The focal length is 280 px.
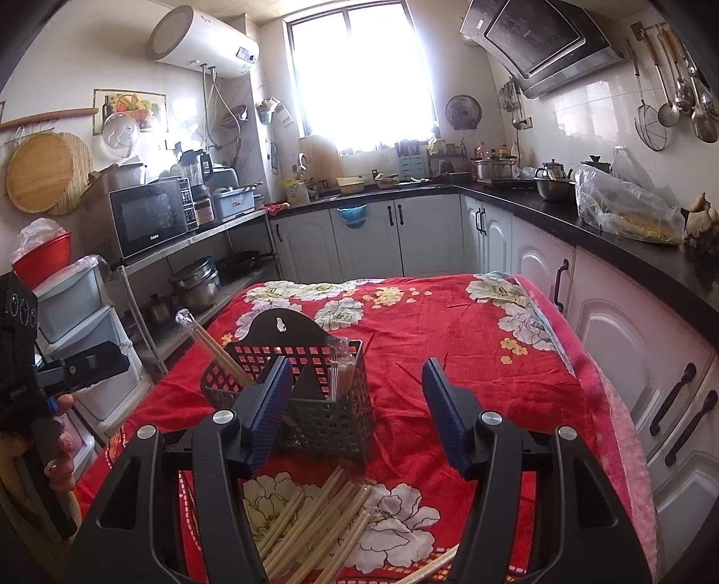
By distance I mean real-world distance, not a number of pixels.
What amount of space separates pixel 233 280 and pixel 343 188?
3.407 ft

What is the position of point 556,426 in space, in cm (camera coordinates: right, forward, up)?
(23.0, 23.0, -15.1)

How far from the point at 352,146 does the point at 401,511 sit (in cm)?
235.7

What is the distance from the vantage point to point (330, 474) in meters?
0.26

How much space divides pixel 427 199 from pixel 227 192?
118.9 cm

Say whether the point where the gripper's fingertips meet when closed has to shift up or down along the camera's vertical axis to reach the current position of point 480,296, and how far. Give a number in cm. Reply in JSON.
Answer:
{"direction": "up", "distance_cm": 3.5}

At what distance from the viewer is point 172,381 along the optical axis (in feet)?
1.43

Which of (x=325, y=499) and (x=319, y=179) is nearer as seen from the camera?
(x=325, y=499)

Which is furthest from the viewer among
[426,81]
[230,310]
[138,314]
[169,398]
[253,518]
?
[426,81]

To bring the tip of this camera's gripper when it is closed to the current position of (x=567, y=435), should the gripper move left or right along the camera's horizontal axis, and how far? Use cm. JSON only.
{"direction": "right", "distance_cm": 6.4}

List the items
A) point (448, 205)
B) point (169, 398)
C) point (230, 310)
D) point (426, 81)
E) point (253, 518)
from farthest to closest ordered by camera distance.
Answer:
point (426, 81) > point (448, 205) > point (230, 310) > point (169, 398) > point (253, 518)

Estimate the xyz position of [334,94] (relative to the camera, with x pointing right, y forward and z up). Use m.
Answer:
(-0.194, 1.903, 1.723)

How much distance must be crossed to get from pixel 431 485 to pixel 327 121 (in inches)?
97.41

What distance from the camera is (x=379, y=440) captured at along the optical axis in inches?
11.34

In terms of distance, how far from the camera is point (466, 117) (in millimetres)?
1700

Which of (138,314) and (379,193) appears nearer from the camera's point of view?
(138,314)

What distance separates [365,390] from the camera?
282mm

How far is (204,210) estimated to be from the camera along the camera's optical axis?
1177 millimetres

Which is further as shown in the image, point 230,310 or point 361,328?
point 230,310

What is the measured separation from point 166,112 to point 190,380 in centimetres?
172.4

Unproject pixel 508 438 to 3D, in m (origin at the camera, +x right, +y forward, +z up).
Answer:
(0.044, 0.063, -0.041)

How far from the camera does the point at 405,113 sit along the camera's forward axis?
1.88 metres

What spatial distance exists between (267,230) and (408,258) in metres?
0.96

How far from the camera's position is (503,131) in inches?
65.95

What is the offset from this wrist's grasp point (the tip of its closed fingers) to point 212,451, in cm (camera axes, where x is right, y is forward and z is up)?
(-4.0, -7.1, -0.6)

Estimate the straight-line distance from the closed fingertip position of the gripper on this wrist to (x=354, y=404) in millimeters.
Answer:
125

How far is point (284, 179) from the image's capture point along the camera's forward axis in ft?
7.01
